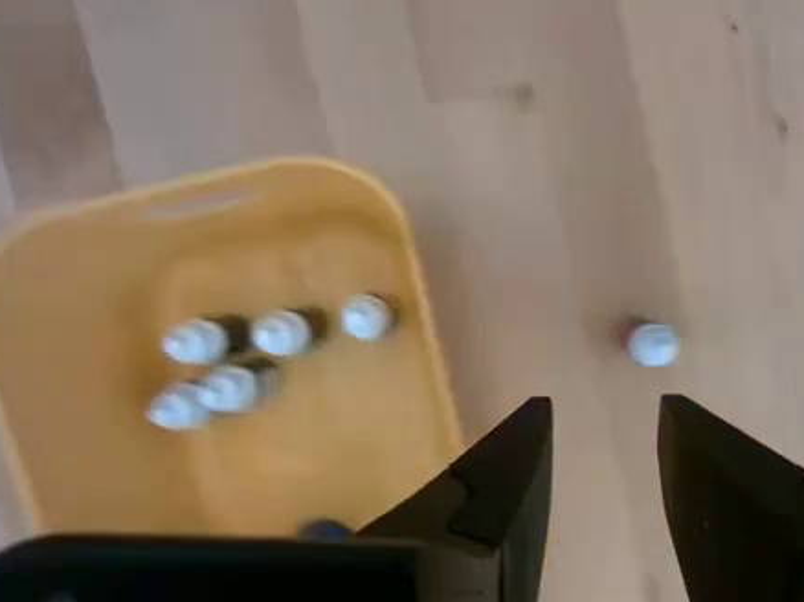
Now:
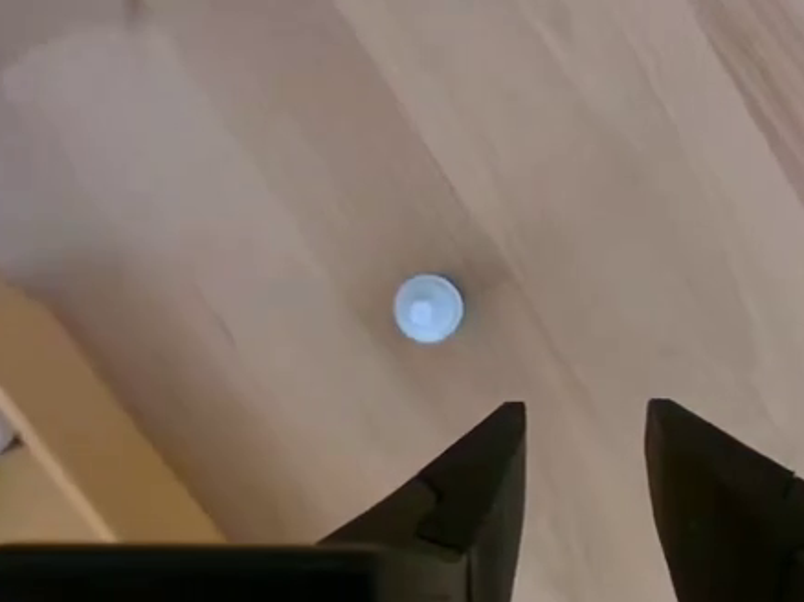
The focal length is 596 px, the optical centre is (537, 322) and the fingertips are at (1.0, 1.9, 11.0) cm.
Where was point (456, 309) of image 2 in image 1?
[674, 351]
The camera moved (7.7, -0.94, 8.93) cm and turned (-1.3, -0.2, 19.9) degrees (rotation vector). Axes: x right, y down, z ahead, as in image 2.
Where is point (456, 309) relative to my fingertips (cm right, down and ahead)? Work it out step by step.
Match in image 1: (674, 351)
Lens distortion: small
With the camera's turn undone = (674, 351) rotated by (1.3, 0.2, -19.9) degrees = (676, 289)
Parallax in x = 676 - 456 = 220 px
Pixels from centre = 676 - 537 = 139 px
Depth = (focal length · move right - pixels from centre · move ahead) / parallax = (596 · 7.7 - 139 · 8.93) / 220 = (4589.2 - 1241.27) / 220 = 3347.93 / 220 = 15.2 cm
Right of the camera = (x - centre x) · depth / focal length = (456 - 537) · 15.2 / 596 = -2.1 cm
Down from the camera = (y - centre y) · depth / focal length = (309 - 322) · 15.2 / 596 = -0.3 cm
From the fingertips = (right, down, depth) - fingertips = (-2.1, -0.3, 15.2) - (1.0, 1.9, 11.0) = (-3.1, -2.2, 4.2) cm
Between the fingers? no
